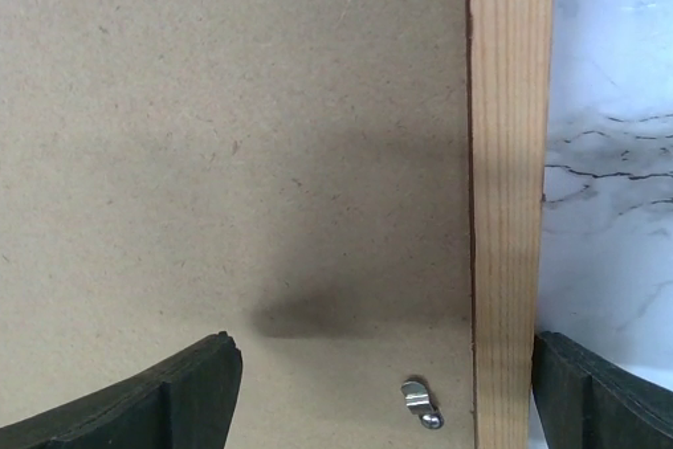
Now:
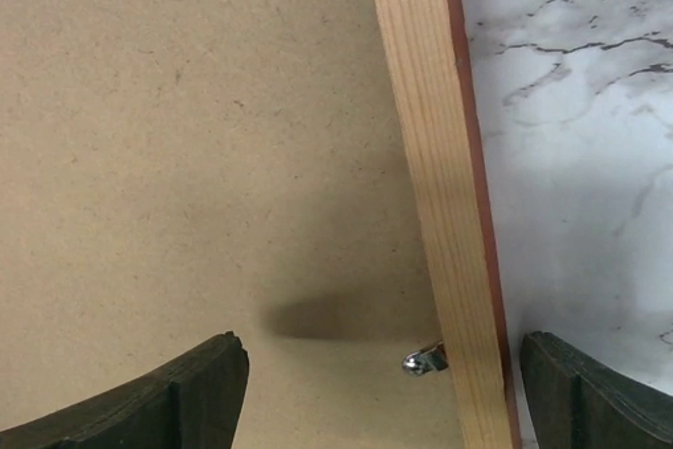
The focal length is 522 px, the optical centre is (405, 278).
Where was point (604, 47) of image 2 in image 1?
[632, 177]
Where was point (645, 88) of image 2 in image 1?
[664, 215]
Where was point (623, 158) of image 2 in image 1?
[635, 269]
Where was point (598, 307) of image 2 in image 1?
hidden
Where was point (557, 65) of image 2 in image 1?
[586, 186]
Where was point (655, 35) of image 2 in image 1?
out of view
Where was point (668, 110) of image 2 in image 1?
out of view
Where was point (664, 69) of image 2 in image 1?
out of view
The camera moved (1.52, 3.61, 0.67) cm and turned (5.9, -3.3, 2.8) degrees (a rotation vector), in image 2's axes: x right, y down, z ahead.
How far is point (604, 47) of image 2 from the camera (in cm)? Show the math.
Same point in image 1: (632, 177)
Lens distortion: small
Corrected for the turn = (632, 177) rotated by (-5.9, 3.3, -2.8) degrees = (661, 218)
Parallax in y = 218 - 47 = 171 px
Pixels from centre = 218 - 278 = -60 px
Depth = (focal length * move down - pixels from centre * move ahead) / parallax = (522 * 3.61 - (-60) * 0.67) / 171 = (1884.42 - (-40.2)) / 171 = 1924.62 / 171 = 11.3 cm
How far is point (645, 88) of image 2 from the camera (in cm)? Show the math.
Same point in image 1: (664, 215)
Lens distortion: small
Corrected for the turn = (664, 215) rotated by (-5.9, 3.3, -2.8) degrees = (698, 254)
Parallax in y = 254 - 88 = 166 px
Pixels from centre = 254 - 278 = -24 px
Depth = (focal length * move down - pixels from centre * move ahead) / parallax = (522 * 3.61 - (-24) * 0.67) / 166 = (1884.42 - (-16.08)) / 166 = 1900.5 / 166 = 11.4 cm
